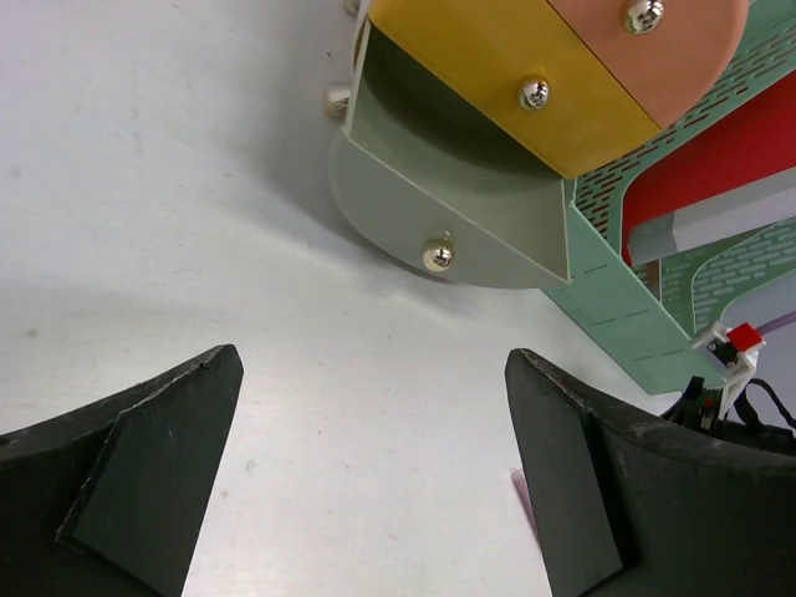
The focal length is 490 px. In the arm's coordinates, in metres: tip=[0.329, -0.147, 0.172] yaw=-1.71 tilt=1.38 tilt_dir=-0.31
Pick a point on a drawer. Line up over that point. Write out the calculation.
Drawer: at (485, 49)
Where the gripper would land: (186, 427)
Offset right in the picture ~ 0.092 m
Offset up in the picture ~ 0.225 m
Picture right, in the arm's axes = (cos(yaw), sin(yaw)) = (cos(-1.71), sin(-1.71)) = (-0.139, -0.990)
Picture up, in the arm's axes = (-sin(yaw), cos(yaw)) = (0.990, -0.139)
Move = offset right * picture right + offset up * picture up = 0.092 * (-0.139, -0.990) + 0.225 * (0.990, -0.139) = (0.210, -0.122) m
New position = tip + move = (0.329, -0.147) + (0.210, -0.122) = (0.539, -0.269) m
Distance to move = sqrt(0.210**2 + (-0.122)**2) = 0.243 m
Lined up before moving (within 0.02 m)? 0.243 >= 0.02, so no
